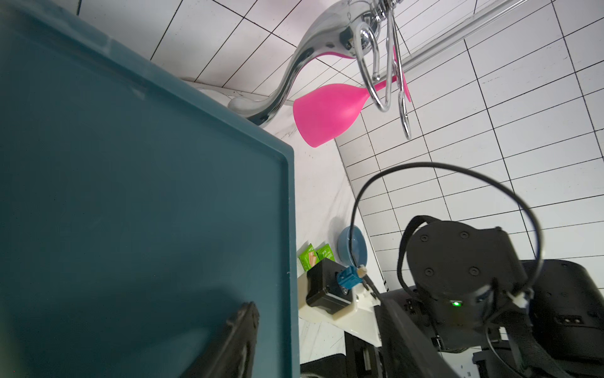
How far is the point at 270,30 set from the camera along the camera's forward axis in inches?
13.88

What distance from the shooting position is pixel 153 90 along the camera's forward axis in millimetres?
96

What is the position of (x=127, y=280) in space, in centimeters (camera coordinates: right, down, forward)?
(-6.6, 3.1, 7.6)

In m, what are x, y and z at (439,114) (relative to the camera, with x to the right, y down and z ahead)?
(0.384, -0.210, 0.632)

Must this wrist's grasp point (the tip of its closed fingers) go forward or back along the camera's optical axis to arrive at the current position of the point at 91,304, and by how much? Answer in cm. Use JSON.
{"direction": "back", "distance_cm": 2.7}

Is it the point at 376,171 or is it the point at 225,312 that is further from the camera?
the point at 376,171

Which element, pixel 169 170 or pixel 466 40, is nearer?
pixel 169 170

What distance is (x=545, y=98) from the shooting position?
0.522 m

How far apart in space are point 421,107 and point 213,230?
2.355 feet

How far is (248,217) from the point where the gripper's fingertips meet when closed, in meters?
0.055

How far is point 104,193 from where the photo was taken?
0.077m

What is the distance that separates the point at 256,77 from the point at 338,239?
44.1 cm

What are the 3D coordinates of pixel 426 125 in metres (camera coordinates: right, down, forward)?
(0.358, -0.185, 0.654)

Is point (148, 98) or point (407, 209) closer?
point (148, 98)

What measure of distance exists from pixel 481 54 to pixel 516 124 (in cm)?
19.6

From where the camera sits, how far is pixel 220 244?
10.3 centimetres

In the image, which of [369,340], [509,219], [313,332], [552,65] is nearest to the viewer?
[369,340]

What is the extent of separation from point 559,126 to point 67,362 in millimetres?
854

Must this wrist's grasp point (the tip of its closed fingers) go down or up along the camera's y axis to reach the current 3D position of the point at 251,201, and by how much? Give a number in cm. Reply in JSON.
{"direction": "up", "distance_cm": 4.4}

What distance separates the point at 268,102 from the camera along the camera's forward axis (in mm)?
299

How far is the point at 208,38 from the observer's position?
12.61 inches

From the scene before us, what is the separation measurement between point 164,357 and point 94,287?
0.108 feet

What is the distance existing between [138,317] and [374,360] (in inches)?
7.77

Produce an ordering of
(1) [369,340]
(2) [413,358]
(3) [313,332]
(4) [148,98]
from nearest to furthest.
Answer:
(2) [413,358] < (4) [148,98] < (1) [369,340] < (3) [313,332]

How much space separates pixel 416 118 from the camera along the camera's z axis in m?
0.664

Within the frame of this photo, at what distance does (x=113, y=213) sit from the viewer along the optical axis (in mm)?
77

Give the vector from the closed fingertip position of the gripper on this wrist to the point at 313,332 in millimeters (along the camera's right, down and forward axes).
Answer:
(6, 226, 344)
